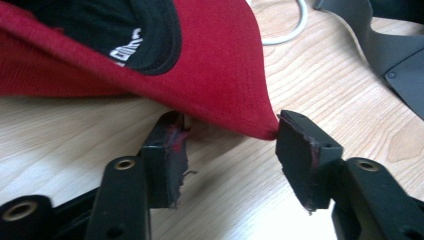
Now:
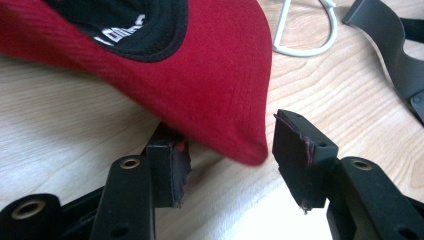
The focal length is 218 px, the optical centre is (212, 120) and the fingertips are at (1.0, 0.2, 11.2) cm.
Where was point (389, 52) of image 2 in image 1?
[361, 32]
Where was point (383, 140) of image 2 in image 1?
[357, 118]
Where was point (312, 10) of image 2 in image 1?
[281, 0]
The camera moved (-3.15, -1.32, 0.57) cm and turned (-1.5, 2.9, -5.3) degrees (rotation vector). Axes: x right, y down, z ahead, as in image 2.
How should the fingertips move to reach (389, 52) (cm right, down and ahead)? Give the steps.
Same point in image 1: (361, 32)
Lens distortion: small
With the camera's turn undone = (361, 32) rotated by (1.5, -2.9, 5.3) degrees = (354, 42)
Shift in x = 354 - 389 = -35 px
Pixels from centre = 354 - 212 = 142 px
Depth = (focal length · move right - pixels from centre · move ahead) / shift = (218 · (-3.15) - 142 · 0.57) / (-35) = (-686.7 - 80.94) / (-35) = -767.64 / (-35) = 21.9 cm
Right of the camera ≈ 18.0 cm
Down from the camera ≈ -6.9 cm
From the fingertips = (right, down, depth) - fingertips = (18.0, -6.9, 21.9) - (1.0, 0.2, 11.2) = (17.0, -7.1, 10.7) cm
Between the fingers? no
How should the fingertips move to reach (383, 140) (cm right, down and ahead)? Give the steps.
Same point in image 1: (357, 118)
Lens distortion: small
With the camera's turn undone = (357, 118) rotated by (1.5, -2.9, 5.3) degrees = (341, 125)
Shift in x = 341 - 383 = -42 px
Pixels from centre = 341 - 212 = 129 px
Depth = (focal length · move right - pixels from centre · move ahead) / shift = (218 · (-3.15) - 129 · 0.57) / (-42) = (-686.7 - 73.53) / (-42) = -760.23 / (-42) = 18.1 cm
Right of the camera ≈ 14.4 cm
Down from the camera ≈ 1.7 cm
From the fingertips = (right, down, depth) - fingertips = (14.4, 1.7, 18.1) - (1.0, 0.2, 11.2) = (13.4, 1.5, 6.9) cm
Between the fingers? no
